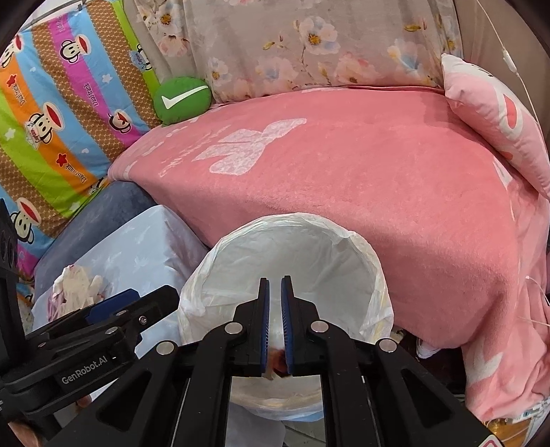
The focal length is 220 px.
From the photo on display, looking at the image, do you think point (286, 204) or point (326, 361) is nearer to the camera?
point (326, 361)

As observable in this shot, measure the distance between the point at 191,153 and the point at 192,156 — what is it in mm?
32

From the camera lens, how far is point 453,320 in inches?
8.45

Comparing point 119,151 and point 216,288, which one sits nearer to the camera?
point 216,288

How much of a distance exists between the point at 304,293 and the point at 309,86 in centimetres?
82.4

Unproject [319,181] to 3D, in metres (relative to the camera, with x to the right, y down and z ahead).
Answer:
(0.066, -0.062, 0.318)

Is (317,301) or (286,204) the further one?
(317,301)

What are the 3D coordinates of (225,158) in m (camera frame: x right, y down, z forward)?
(-0.107, -0.142, 0.456)

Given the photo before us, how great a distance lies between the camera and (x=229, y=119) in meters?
0.740

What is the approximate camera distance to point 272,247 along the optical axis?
0.341 m

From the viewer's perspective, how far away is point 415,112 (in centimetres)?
41.5

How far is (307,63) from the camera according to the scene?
0.703 m

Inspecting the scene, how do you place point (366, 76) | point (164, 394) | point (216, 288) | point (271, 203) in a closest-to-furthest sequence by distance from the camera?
point (164, 394) → point (216, 288) → point (271, 203) → point (366, 76)

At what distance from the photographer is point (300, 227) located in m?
0.307

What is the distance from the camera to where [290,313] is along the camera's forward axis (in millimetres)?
87

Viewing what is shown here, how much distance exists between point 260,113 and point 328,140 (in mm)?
368

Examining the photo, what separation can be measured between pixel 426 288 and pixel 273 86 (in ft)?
3.243

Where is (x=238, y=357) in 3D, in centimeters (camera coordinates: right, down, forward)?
(-1.3, 4.6, 6.5)

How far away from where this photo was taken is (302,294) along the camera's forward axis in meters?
0.415

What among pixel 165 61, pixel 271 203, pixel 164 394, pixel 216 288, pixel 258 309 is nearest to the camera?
pixel 164 394

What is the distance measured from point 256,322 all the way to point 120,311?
3.21 inches

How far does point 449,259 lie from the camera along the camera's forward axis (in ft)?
0.627

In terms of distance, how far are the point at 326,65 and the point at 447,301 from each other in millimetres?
855
